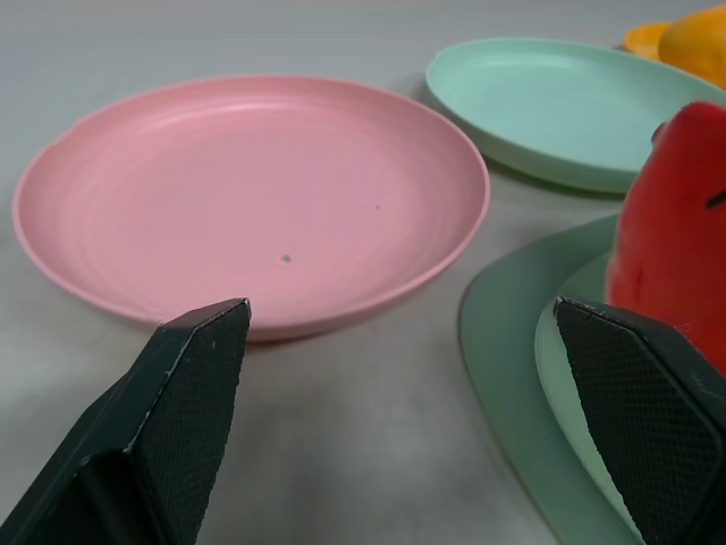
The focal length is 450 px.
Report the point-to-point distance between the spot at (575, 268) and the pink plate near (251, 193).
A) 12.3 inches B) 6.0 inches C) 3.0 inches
B
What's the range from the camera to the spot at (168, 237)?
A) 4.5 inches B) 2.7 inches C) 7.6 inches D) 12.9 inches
C
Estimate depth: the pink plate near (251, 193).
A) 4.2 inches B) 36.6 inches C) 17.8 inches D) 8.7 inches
D
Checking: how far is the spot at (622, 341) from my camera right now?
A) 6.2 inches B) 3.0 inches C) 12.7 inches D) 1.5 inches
B
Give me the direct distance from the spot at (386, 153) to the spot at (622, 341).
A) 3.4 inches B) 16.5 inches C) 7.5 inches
C
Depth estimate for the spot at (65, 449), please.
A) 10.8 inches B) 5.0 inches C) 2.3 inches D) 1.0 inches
C
